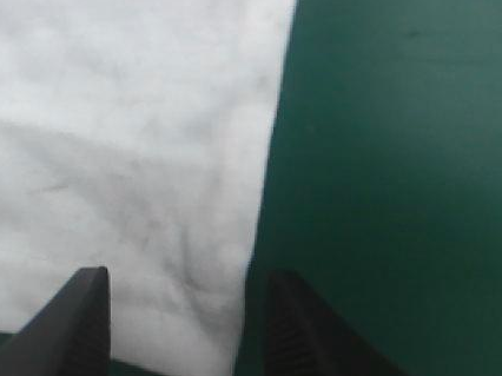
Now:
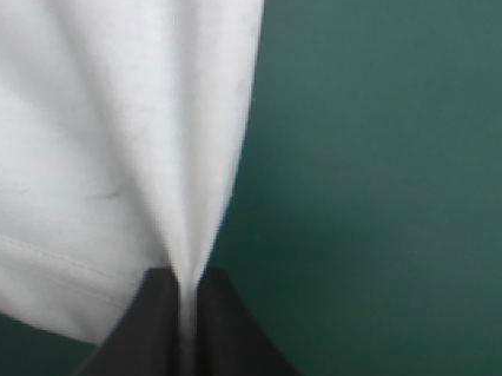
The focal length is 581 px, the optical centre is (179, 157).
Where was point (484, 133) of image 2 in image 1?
out of view
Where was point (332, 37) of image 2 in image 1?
out of view
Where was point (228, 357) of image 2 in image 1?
on the gripper
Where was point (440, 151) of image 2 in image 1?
out of view
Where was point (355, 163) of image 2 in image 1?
out of view
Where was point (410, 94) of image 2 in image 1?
out of view
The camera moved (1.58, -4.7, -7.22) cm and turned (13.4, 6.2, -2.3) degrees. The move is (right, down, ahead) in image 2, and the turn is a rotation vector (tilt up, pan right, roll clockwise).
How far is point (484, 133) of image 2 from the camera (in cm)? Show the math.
Match in image 1: out of view, so can't triangulate
Estimated depth ≈ 18.5 cm
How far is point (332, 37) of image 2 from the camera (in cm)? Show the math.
Match in image 1: out of view, so can't triangulate
Estimated depth ≈ 18.9 cm
